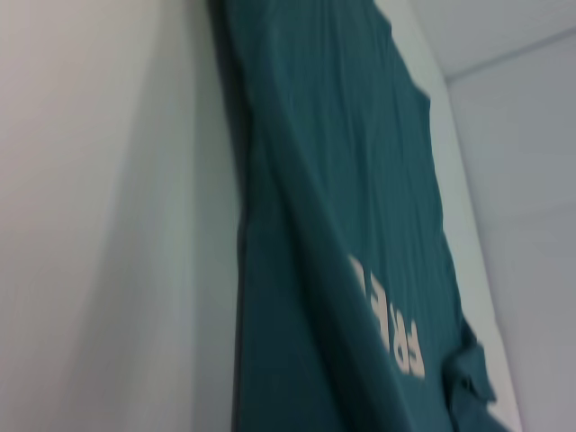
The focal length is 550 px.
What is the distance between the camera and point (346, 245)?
0.385 meters

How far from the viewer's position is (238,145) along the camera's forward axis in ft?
0.942

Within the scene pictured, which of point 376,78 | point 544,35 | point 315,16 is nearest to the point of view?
point 315,16

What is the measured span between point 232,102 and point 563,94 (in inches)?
38.10

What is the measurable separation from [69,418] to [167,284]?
2.51 inches

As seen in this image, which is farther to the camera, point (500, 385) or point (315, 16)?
point (500, 385)

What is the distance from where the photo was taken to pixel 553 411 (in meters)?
0.849

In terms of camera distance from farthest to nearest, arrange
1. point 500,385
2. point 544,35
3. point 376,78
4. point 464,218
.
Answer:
1. point 544,35
2. point 464,218
3. point 500,385
4. point 376,78

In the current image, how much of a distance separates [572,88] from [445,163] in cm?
35.3

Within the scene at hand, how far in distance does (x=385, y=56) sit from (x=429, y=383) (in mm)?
404

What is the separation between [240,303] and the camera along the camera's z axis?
0.839 feet

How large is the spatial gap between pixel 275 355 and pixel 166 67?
141 millimetres

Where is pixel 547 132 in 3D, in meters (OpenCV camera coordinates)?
(0.502, -0.165, 1.047)

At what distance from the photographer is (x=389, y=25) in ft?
2.432

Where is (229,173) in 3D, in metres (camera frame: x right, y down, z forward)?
(-0.026, -0.023, 0.271)

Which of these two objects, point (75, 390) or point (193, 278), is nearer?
point (75, 390)

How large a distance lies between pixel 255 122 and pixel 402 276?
0.248 metres

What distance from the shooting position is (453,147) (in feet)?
3.446

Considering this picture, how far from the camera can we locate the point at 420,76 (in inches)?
36.31

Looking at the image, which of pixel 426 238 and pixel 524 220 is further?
pixel 524 220

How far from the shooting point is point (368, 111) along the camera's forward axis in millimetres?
541

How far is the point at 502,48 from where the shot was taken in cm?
114.3

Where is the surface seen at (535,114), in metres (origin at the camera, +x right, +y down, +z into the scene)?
(0.491, -0.204, 1.075)
